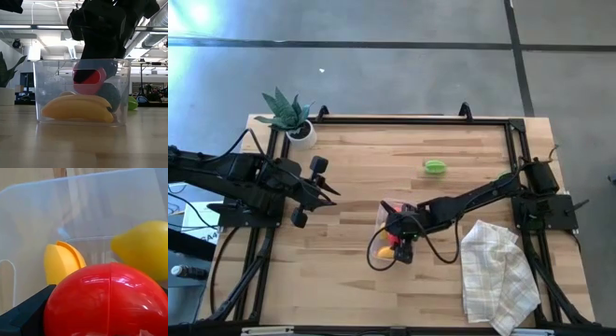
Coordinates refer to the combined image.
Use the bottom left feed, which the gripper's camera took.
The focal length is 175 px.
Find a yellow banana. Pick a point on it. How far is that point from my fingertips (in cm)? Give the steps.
Where the fingertips would meet: at (103, 292), depth ≈ 10.9 cm
Yellow banana: at (63, 262), depth ≈ 13.2 cm
Forward = object depth − fingertip depth = 13.2 − 10.9 = 2.3 cm
Right of the fingertips ≈ -2.8 cm
Down from the fingertips ≈ -1.9 cm
Distance = √(forward² + right² + down²) = √(2.3² + (-2.8)² + (-1.9)²) = 4.1 cm
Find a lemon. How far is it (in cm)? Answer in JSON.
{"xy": [157, 247], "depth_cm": 11.7}
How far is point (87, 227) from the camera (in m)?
0.17
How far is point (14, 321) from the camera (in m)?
0.06
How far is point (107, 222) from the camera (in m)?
0.16
